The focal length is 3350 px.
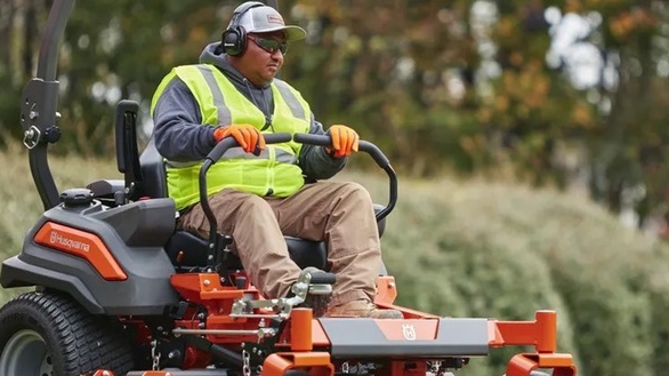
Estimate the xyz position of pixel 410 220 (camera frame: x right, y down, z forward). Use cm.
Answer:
(71, 30, 3114)

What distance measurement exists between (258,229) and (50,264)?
1.51 metres

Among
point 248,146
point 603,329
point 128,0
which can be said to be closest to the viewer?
point 248,146

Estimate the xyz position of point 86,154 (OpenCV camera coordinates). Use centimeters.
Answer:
(-221, -29, 2986)

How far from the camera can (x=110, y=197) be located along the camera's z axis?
16.1 metres

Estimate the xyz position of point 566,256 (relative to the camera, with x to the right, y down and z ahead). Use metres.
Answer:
(2.34, 0.69, 33.67)

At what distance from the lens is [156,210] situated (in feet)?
48.5

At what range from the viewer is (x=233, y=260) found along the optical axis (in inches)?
577

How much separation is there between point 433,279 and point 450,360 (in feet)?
47.9

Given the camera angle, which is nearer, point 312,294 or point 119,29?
point 312,294

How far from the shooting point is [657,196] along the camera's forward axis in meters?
48.5

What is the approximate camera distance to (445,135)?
45185mm

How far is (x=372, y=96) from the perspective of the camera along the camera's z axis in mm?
43599

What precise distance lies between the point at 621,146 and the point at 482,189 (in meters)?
13.7

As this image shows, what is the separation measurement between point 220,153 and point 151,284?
2.87 feet

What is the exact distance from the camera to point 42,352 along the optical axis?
618 inches

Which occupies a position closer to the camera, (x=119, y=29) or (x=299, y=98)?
(x=299, y=98)

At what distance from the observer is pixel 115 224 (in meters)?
15.0

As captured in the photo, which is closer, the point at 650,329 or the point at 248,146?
the point at 248,146

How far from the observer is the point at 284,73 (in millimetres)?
42949

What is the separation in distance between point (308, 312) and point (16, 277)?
9.33 ft

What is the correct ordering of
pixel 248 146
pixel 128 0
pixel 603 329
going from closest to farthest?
pixel 248 146
pixel 603 329
pixel 128 0

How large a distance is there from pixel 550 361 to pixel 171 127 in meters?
2.01
